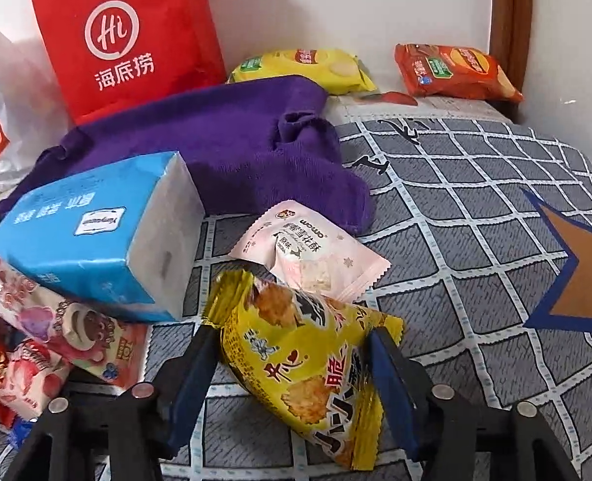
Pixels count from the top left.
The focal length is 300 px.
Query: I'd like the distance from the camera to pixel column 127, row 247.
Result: about 109 mm
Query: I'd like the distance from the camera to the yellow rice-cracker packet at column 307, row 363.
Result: about 96 mm
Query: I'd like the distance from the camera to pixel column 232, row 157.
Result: about 180 mm
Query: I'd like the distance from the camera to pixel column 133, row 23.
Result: about 258 mm
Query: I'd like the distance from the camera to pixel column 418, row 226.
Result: about 166 mm
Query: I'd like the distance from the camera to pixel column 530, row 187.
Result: about 193 mm
